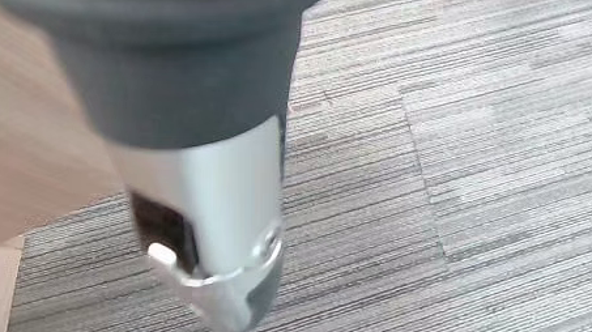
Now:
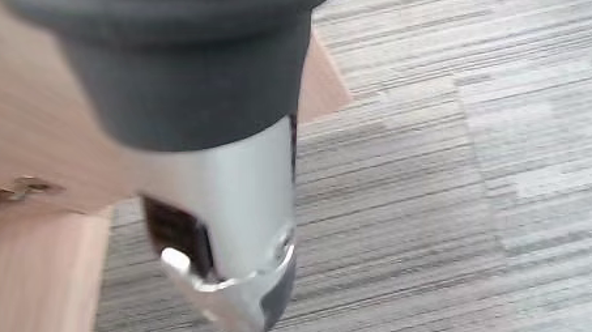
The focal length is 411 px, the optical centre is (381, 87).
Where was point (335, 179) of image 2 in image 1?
hidden
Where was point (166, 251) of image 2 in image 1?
on the gripper
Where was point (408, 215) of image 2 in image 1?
[351, 225]
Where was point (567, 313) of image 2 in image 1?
[507, 315]
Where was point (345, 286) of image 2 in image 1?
[286, 303]
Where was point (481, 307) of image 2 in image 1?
[424, 315]
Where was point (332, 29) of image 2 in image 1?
hidden
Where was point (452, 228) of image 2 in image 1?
[396, 236]
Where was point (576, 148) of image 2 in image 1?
[515, 151]
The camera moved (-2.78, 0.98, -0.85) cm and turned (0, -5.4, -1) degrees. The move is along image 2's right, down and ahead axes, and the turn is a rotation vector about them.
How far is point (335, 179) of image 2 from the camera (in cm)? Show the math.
Same point in image 1: hidden, so can't triangulate
Depth by eye ≈ 59.2 cm
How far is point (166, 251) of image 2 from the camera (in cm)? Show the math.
Same point in image 1: it moves with the camera, so can't triangulate
Depth by eye ≈ 7.5 cm
